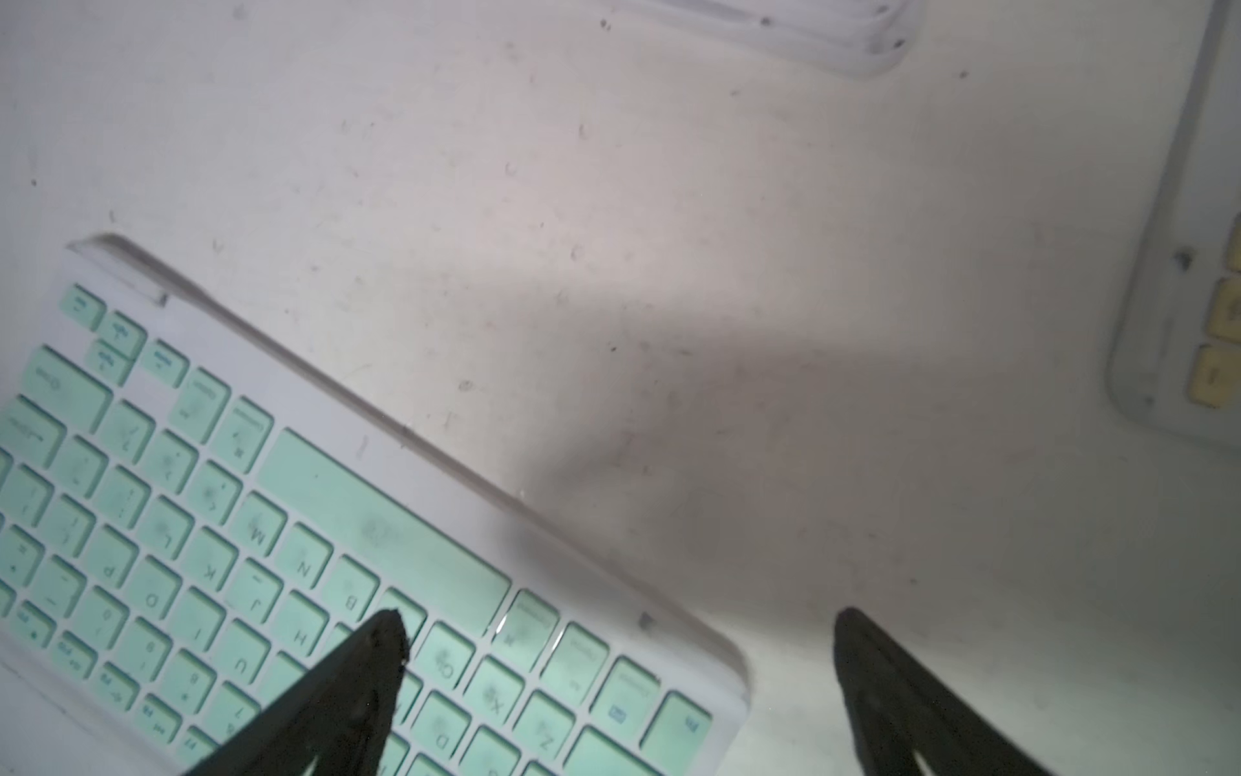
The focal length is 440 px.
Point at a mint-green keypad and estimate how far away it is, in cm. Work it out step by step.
Location: (127, 427)
Edges: (112, 453), (139, 411)
Apparent span = sqrt((139 - 112)^2 + (453 - 411)^2) = 50 px
Physical span ≈ 1.6 cm
Depth = focal length * physical span / apparent span = 440 * 1.6 / 50 = 14.1 cm
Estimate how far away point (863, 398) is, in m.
0.124
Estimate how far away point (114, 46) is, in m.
0.142
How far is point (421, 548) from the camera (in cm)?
13.2
